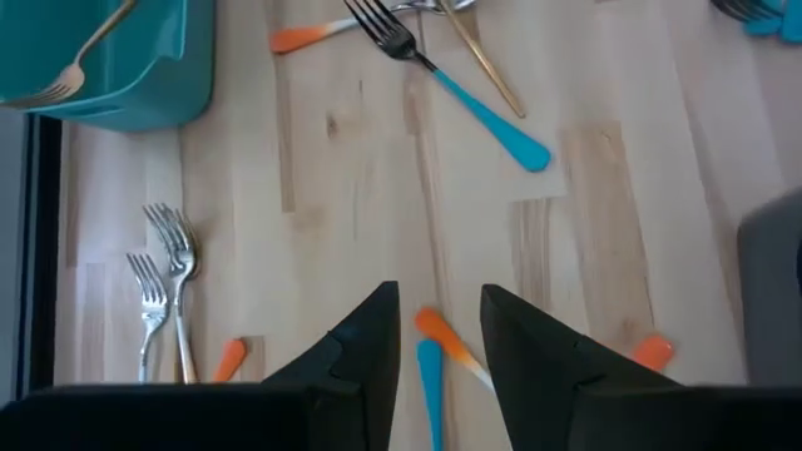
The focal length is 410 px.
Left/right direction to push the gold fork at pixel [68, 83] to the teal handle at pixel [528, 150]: right.
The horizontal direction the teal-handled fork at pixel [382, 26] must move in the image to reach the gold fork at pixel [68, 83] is left.
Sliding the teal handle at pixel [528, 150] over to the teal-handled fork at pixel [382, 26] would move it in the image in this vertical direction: up.
